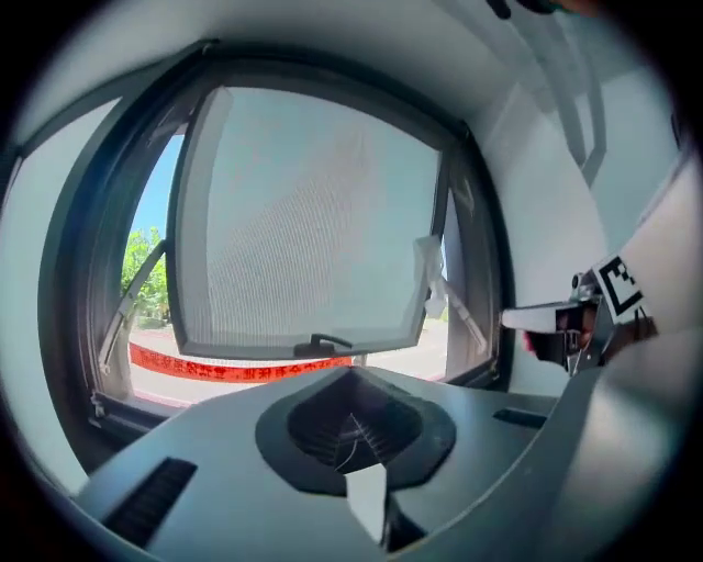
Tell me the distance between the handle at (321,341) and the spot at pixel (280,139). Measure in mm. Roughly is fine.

580 mm

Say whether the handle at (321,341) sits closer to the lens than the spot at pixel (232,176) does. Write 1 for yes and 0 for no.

0

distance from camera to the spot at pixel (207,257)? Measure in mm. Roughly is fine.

339 mm

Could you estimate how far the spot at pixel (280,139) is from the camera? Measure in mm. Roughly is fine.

336 mm

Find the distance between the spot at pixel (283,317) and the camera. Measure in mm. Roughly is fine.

447 mm

